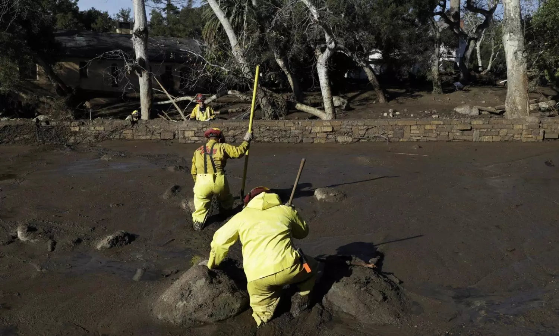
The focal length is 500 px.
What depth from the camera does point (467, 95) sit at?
21.9 m

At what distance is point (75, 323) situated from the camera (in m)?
4.97

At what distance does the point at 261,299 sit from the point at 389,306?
1.31 metres

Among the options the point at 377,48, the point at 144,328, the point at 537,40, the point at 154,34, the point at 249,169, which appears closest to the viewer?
the point at 144,328

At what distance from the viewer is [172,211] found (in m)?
8.16

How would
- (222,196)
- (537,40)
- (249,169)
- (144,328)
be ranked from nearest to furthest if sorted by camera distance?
(144,328), (222,196), (249,169), (537,40)

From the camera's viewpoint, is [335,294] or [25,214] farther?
[25,214]

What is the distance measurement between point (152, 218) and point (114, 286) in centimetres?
231

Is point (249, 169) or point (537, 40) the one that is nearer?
point (249, 169)

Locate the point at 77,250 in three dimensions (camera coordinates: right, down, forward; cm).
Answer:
(-271, 111, 673)

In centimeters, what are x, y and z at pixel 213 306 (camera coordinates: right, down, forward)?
(-65, 137, 498)

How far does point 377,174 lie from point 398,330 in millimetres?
5605

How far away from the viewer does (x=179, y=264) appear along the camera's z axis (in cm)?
630

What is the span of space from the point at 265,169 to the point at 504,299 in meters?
6.15

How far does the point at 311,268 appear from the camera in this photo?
500cm

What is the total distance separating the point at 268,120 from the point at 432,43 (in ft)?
42.6

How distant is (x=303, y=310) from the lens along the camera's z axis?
16.5 ft

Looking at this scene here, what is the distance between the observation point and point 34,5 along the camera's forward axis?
20547 millimetres

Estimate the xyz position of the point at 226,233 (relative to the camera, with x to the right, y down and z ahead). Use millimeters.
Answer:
(-503, 620, 4781)

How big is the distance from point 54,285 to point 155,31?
3975 centimetres

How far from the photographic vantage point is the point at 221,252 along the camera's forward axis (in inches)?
194

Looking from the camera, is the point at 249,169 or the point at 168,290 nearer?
the point at 168,290

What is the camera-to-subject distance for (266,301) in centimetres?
482
